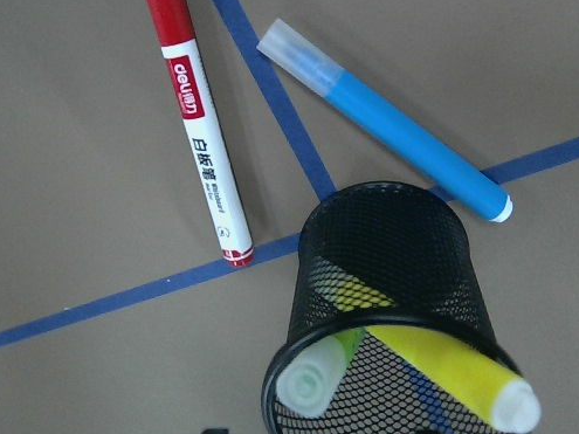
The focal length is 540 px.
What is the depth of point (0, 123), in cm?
26.8
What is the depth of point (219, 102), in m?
0.247
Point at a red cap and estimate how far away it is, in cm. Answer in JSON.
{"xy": [169, 6], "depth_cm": 21.9}
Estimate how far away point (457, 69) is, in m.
0.225
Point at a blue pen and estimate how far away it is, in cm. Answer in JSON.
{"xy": [391, 132], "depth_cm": 22.9}
